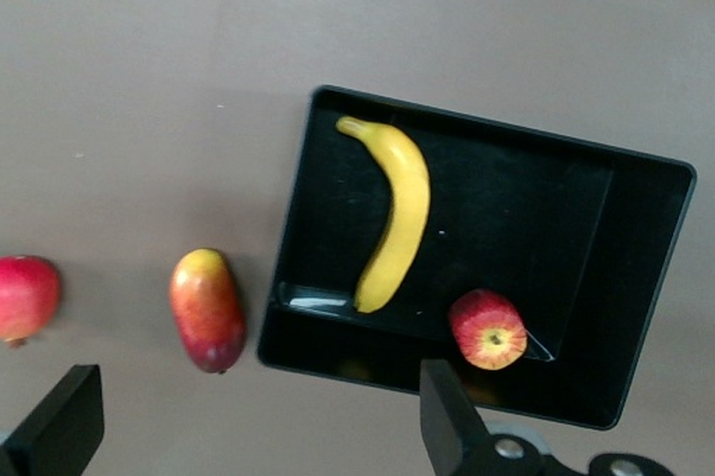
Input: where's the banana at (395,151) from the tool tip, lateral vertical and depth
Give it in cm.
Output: right: 9.8, up: 5.1 and forward: 33.5
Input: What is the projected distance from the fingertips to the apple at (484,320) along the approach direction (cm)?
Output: 32.2
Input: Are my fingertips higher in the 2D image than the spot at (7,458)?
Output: yes
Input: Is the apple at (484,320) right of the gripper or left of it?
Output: right
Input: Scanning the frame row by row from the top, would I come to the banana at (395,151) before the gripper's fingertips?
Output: yes
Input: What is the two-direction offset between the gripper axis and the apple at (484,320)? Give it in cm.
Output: right: 18.0 and down: 10.5
